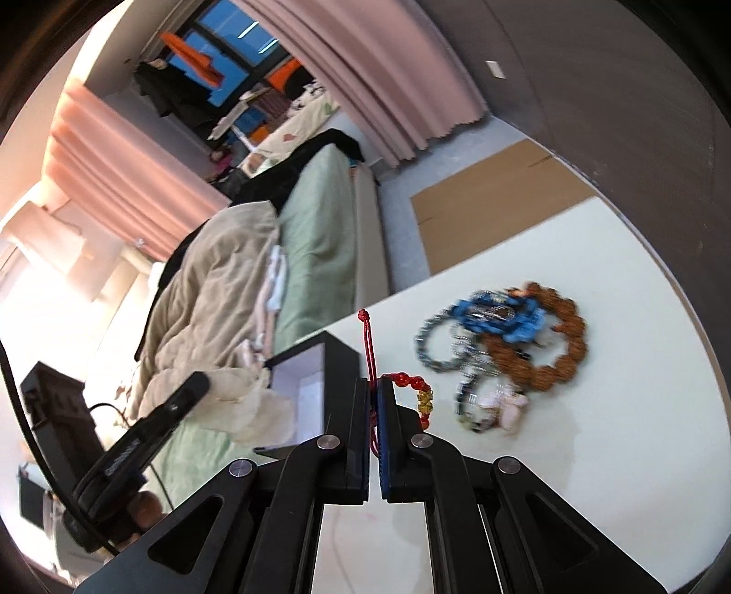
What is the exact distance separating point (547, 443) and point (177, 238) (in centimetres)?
240.4

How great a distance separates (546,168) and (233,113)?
1.74m

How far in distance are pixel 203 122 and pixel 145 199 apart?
69.9 cm

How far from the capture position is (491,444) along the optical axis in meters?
0.18

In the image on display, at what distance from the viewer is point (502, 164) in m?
0.99

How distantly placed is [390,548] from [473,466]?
182 mm

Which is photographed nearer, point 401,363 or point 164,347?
point 401,363

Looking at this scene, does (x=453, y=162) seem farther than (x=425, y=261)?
Yes

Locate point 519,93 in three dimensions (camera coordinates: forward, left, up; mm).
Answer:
(740, -596, 881)

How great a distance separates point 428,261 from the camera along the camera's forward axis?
0.98 metres

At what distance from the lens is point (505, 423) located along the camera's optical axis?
0.559 ft

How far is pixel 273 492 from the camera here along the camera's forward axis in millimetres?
64

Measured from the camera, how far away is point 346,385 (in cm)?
26.7

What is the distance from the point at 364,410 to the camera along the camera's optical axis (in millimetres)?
99

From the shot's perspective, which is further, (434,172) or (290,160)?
(434,172)

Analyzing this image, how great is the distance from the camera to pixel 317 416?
301 millimetres

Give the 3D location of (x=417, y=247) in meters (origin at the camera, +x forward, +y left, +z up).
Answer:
(1.057, -0.186, 0.259)
